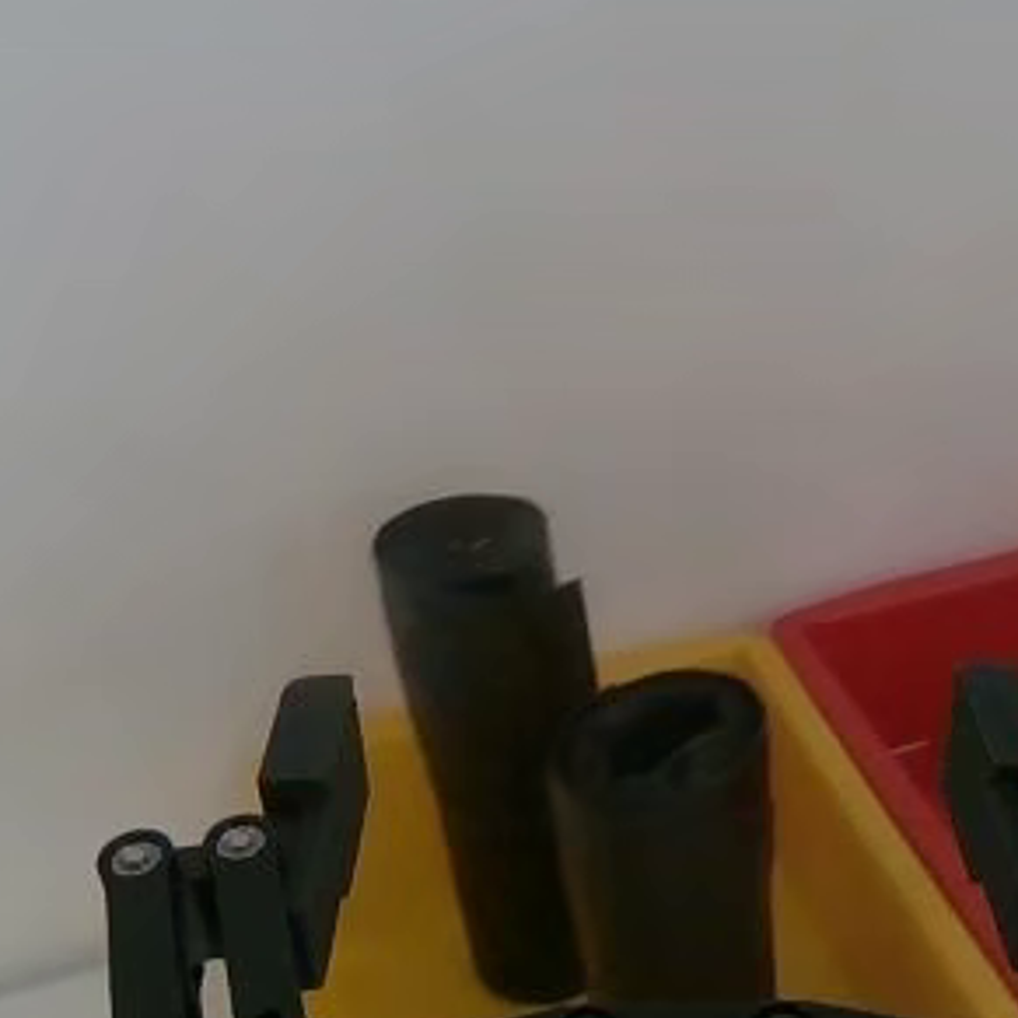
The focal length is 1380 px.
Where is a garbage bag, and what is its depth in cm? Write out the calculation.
Position in the image: (673, 848)
Opposite edges: (558, 840), (772, 836)
Apparent size = √((772 − 558)² + (840 − 836)²) = 214 px
Physical size ≈ 4.5 cm
Distance = focal length × physical size ÷ apparent size = 1380 × 4.5 ÷ 214 = 29.0 cm
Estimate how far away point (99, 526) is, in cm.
38.5
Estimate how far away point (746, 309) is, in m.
0.437
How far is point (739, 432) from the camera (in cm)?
45.5
